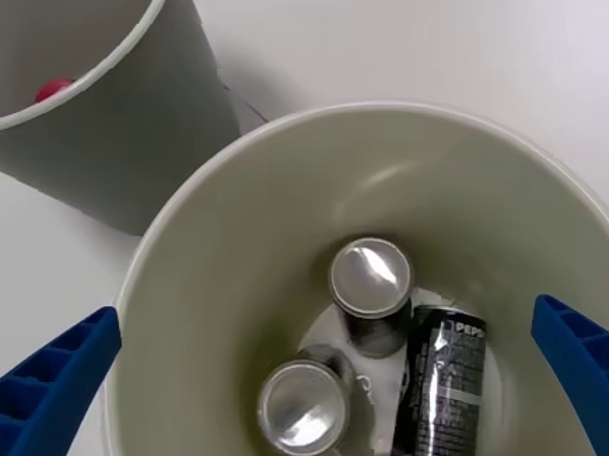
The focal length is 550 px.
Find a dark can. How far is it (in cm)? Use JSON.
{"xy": [441, 390], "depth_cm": 34.6}
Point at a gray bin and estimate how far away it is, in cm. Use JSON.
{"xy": [118, 130], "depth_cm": 32.4}
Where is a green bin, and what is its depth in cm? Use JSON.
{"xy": [245, 228], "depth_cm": 28.9}
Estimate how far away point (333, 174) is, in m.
0.295
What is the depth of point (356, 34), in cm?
54.6
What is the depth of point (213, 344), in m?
0.290
